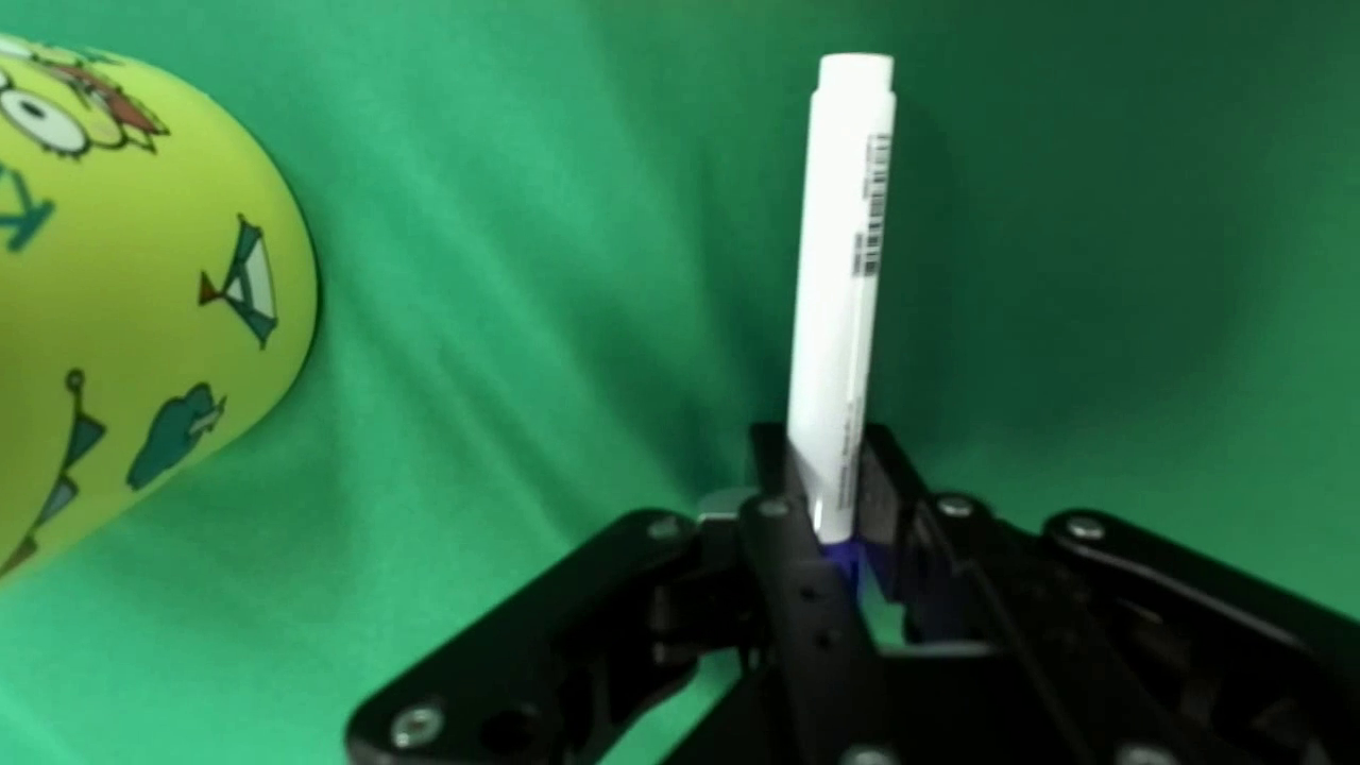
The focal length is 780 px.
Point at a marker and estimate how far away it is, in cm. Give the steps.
Location: (852, 99)
Edge pixels: (794, 313), (873, 319)
Size in pixels = sqrt((873 - 794)^2 + (319 - 313)^2) = 79 px
True size ≈ 1.5 cm
Distance from the camera = focal length * true size / size in pixels = 780 * 1.5 / 79 = 14.8 cm
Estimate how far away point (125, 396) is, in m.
0.11
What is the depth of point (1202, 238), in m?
0.16
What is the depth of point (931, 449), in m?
0.17
